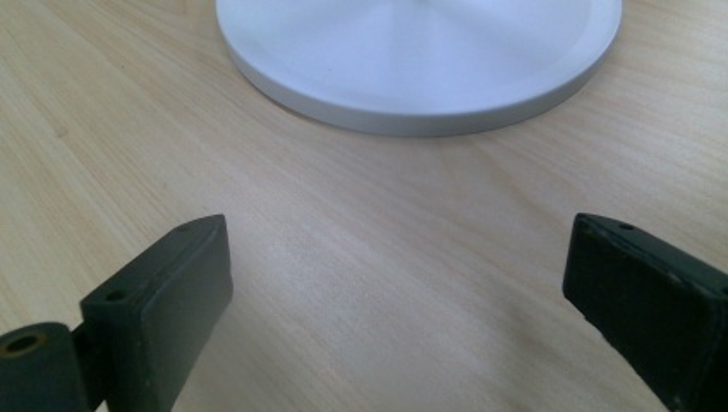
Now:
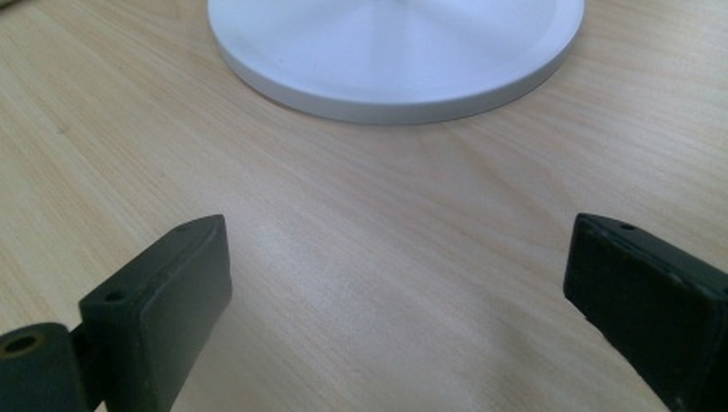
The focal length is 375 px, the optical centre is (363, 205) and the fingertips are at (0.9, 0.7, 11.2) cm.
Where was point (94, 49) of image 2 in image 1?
[96, 45]
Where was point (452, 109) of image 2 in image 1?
[476, 121]
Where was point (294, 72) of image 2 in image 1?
[306, 77]
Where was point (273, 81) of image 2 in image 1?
[284, 86]
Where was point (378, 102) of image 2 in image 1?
[397, 112]
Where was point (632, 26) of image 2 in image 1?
[672, 31]
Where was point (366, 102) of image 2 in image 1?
[384, 112]
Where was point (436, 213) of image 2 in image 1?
[457, 236]
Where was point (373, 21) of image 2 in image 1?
[392, 23]
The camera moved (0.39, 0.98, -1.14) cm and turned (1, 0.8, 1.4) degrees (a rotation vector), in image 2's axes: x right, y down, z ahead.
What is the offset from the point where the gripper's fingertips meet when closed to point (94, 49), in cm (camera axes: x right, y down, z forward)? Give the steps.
In image 1: (96, 45)
Lens distortion: small
Corrected for the turn = (96, 45) rotated by (-1, -0.8, -1.4) degrees = (86, 58)
Shift in y = 58 − 49 = 9 px, too small to triangulate
Depth ≈ 20.4 cm
Right of the camera ≈ -14.8 cm
Down from the camera ≈ -8.6 cm
Offset = (right, down, depth) − fingertips = (-14.8, -8.6, 20.4) − (0.9, 0.7, 11.2) = (-15.7, -9.3, 9.2) cm
Would closing now pinch that exact spot? no
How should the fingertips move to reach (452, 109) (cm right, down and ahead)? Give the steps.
In image 1: (476, 121)
Lens distortion: small
Corrected for the turn = (476, 121) rotated by (-1, -0.8, -1.4) degrees = (468, 126)
Shift in y = 126 − 109 = 17 px
Pixels from centre = 126 − 205 = -79 px
Depth = (focal length × move down − pixels from centre × move ahead) ÷ shift = (375 × 0.98 − (-79) × (-1.14)) ÷ 17 = (367.5 − 90.06) ÷ 17 = 277.44 ÷ 17 = 16.3 cm
Right of the camera = (x − centre x) × depth ÷ focal length = (452 − 363) × 16.3 ÷ 375 = 3.9 cm
Down from the camera = (y − centre y) × depth ÷ focal length = (109 − 205) × 16.3 ÷ 375 = -4.2 cm
Offset = (right, down, depth) − fingertips = (3.9, -4.2, 16.3) − (0.9, 0.7, 11.2) = (3.0, -4.9, 5.1) cm
Would closing now pinch that exact spot? no
